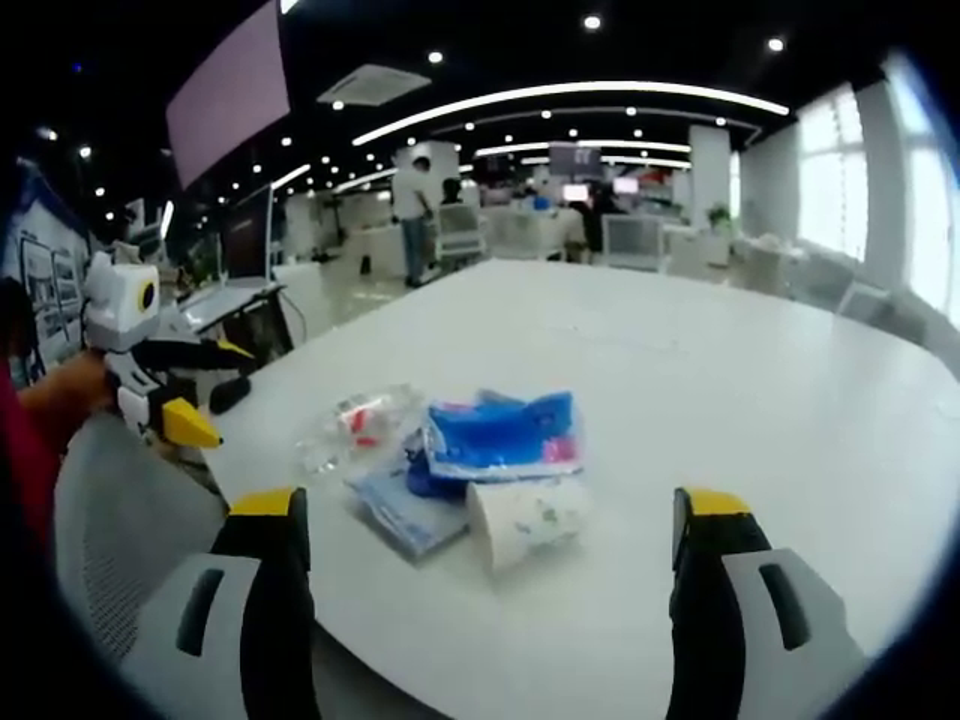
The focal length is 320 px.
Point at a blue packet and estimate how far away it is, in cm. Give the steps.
Location: (500, 432)
Edge pixels: (423, 437), (576, 437)
Size in the image = 576 - 423 = 153 px
True size: about 13.9 cm
Depth = focal length * true size / size in the image = 320 * 13.9 / 153 = 29.1 cm
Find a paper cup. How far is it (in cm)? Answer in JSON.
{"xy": [525, 519], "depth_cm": 19.0}
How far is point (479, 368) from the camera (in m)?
0.490
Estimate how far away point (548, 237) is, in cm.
238.4
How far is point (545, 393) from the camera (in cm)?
41.8
